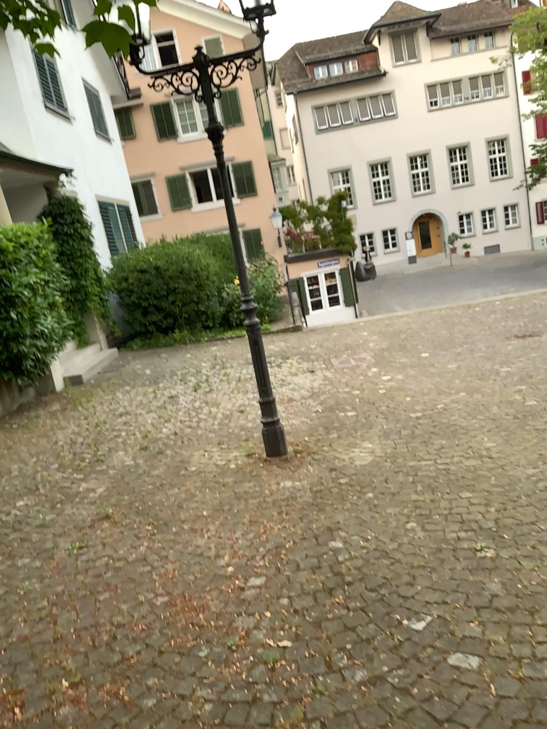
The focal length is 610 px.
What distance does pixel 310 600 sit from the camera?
2744 millimetres

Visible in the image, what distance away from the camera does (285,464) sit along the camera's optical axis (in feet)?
15.4

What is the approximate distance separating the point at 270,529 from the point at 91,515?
4.75 ft

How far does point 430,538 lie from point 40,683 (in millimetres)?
1919

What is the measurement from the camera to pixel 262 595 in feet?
9.38

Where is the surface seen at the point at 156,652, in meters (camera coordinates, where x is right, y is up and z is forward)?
(-0.49, -1.21, 2.55)

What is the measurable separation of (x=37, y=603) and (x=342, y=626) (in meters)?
1.64

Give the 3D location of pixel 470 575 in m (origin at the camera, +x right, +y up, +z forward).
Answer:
(0.87, -0.95, 2.72)

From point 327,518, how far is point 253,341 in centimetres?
157

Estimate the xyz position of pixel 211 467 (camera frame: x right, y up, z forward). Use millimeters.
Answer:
(-514, -845, 4926)

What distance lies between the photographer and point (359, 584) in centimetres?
281

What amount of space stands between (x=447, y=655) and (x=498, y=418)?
3087 millimetres

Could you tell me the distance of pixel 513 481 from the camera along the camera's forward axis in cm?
376

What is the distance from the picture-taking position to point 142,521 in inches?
159

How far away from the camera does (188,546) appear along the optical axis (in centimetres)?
352

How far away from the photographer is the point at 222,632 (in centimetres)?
262

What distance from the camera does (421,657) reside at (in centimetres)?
223
